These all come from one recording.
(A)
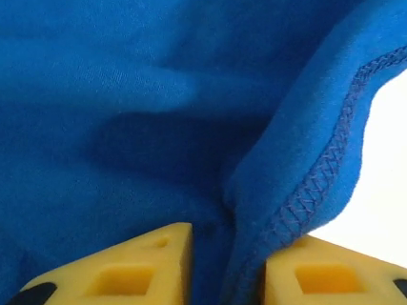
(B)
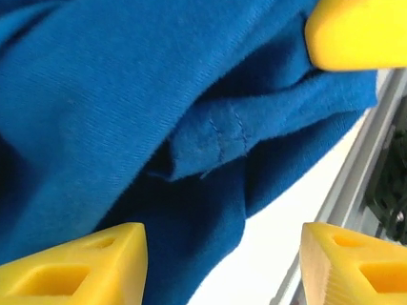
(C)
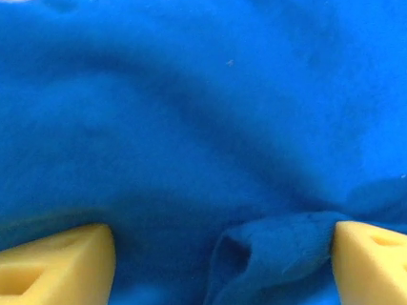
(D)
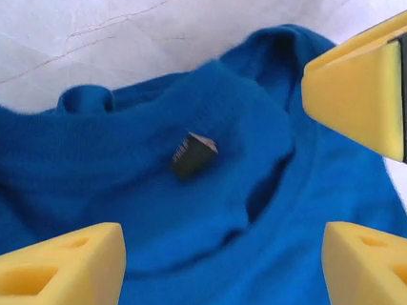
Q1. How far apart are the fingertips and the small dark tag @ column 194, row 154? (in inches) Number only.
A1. 2.6

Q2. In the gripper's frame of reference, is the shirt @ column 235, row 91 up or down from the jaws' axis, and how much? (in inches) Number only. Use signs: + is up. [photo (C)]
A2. 1.3

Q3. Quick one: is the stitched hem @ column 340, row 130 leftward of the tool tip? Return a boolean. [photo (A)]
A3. false

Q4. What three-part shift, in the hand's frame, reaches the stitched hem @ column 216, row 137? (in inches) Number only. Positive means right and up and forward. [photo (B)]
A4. [-0.1, 0.9, 0.4]

